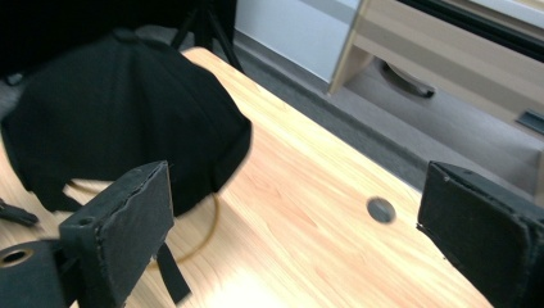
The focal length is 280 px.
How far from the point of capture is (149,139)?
20.4 cm

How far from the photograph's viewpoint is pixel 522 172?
1490 millimetres

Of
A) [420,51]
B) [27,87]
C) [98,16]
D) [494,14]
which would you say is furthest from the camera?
[98,16]

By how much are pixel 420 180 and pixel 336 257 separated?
1.123 metres

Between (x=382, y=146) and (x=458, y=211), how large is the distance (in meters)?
1.458

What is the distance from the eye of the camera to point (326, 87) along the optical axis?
5.318ft

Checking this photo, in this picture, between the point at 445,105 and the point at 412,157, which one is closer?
the point at 412,157

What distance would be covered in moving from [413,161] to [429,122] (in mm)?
380

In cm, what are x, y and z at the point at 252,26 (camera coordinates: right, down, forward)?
(-12.0, -79.0, 172.4)

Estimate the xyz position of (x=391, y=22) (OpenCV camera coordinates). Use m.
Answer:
(0.543, -0.592, 1.249)

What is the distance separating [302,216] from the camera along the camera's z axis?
0.429 m

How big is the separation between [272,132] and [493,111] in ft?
3.838

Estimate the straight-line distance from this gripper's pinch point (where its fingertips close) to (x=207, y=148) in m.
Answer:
0.135

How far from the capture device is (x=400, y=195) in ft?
1.594

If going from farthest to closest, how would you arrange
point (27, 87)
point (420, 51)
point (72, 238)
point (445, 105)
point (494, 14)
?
point (445, 105)
point (420, 51)
point (494, 14)
point (27, 87)
point (72, 238)

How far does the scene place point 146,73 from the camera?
7.93 inches

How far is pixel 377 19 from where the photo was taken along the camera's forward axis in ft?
4.199

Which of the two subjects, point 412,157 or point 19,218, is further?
point 412,157

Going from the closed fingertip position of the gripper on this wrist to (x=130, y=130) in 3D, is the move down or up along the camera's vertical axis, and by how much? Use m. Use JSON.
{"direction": "up", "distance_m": 0.023}

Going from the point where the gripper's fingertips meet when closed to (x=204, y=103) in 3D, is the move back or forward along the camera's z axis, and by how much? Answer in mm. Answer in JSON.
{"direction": "forward", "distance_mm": 118}

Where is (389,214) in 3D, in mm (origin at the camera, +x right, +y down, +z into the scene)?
(194, 101, 458)

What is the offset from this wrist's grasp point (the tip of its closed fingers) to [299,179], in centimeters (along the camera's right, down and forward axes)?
(3.9, 3.6, 36.3)

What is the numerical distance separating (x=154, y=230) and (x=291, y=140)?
45.7cm

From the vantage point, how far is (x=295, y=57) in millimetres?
1646

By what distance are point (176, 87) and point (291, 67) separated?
156.3 centimetres

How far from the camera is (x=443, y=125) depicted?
1.640 meters
